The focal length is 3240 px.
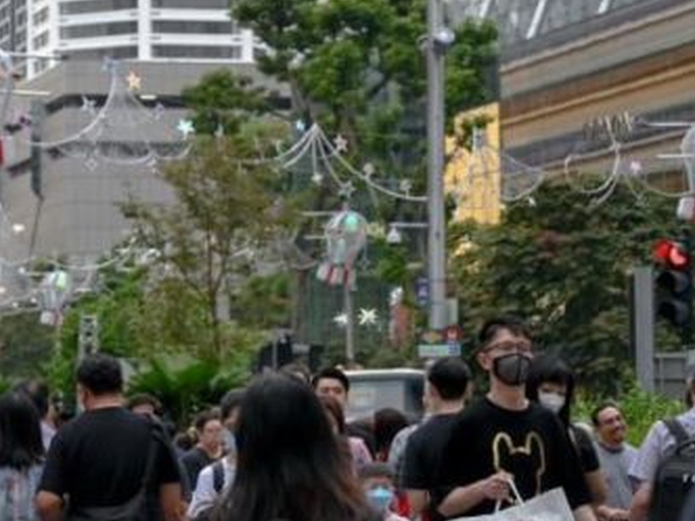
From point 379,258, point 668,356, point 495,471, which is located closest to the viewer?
point 495,471

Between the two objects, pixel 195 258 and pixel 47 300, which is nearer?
pixel 195 258

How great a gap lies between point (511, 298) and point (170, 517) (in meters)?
47.5

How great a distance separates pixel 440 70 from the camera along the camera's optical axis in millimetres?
39893

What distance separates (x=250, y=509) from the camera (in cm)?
757

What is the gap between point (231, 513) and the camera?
7.56m

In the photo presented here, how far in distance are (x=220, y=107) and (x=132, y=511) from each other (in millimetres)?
53973

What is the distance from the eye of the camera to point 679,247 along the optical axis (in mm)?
23549

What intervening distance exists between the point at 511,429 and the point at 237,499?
4.47 metres

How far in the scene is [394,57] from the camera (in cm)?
6567

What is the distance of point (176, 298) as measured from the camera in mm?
60523

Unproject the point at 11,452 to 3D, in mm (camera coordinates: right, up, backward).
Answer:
(-1419, -814, -13644)

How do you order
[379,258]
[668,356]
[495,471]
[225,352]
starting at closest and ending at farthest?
1. [495,471]
2. [668,356]
3. [225,352]
4. [379,258]

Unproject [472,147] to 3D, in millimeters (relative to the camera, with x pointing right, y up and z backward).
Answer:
(2548, 2314, -66445)

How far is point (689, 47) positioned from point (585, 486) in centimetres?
6784

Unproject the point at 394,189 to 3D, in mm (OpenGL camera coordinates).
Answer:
(989, 1497, -68204)

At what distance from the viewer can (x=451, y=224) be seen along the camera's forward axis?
6804 centimetres

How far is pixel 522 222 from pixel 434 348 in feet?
82.6

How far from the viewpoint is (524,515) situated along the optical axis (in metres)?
11.5

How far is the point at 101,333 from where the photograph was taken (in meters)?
65.7

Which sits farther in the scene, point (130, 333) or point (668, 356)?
point (130, 333)

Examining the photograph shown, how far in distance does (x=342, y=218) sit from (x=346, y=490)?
39.4 metres

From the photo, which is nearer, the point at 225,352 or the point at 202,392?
the point at 202,392
